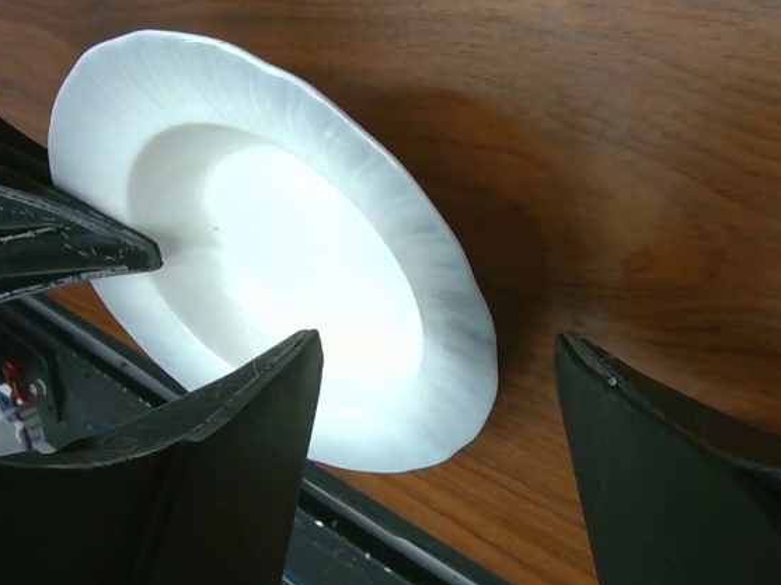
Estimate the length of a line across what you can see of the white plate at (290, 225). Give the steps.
Actual size ≈ 17.7 cm
Edges: (68, 79), (476, 434)
Size in pixels = √((476 - 68)² + (434 - 79)²) = 541 px
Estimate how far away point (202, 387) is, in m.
0.102
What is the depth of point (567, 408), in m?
0.136
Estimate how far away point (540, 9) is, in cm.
16.4
